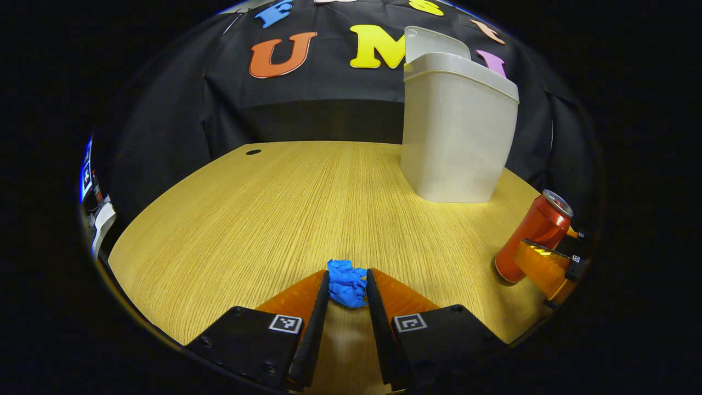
Between the spot at 412,116 and the spot at 445,295, which is nearer the lens? -> the spot at 445,295
between the spot at 209,166 and the bin near 458,126 which is further from camera -> the spot at 209,166
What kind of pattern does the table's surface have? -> Light wood grain
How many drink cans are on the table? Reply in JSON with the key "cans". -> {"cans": 1}
What's the distance from my viewpoint to the blue paper near 347,283? No need to be exact. Spell it out. -> twelve centimetres
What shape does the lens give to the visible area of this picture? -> Rounded, like a fisheye view
How far apart are the spot at 209,166 and the bin near 458,126 in real space, point to point? No need to be exact. Spell it out. -> sixty-three centimetres
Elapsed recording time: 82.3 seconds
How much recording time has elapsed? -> The elapsed recording time is 82.3 seconds.
